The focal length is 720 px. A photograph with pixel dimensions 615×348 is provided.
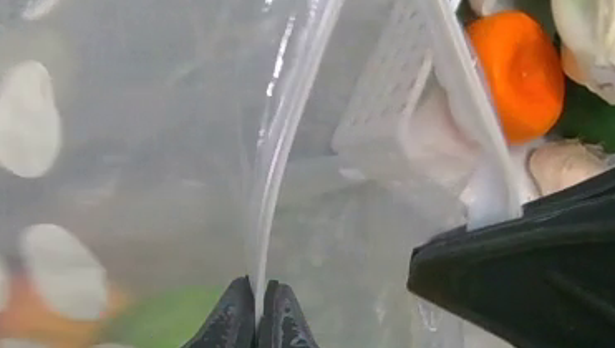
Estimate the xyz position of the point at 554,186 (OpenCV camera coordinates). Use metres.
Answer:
(0.170, 0.009, 0.494)

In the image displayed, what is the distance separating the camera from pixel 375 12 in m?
0.461

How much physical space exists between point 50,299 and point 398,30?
0.251 meters

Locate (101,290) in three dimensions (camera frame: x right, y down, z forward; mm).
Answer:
(-100, 57, 344)

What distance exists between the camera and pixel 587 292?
156 mm

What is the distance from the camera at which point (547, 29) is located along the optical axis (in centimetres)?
51.3

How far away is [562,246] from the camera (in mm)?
155

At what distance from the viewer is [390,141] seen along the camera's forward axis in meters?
0.379

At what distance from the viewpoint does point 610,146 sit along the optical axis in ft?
1.644

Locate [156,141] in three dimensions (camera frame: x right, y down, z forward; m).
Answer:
(-0.079, -0.017, 0.374)

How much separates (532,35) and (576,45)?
3.4 cm

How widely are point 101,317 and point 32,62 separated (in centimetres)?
13.1

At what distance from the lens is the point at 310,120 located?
0.435 m

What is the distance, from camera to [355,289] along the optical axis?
0.441 meters

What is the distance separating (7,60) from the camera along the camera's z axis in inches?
13.73

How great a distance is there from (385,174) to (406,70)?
0.068m

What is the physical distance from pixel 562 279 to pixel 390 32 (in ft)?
1.028

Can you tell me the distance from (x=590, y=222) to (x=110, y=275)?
25.4cm
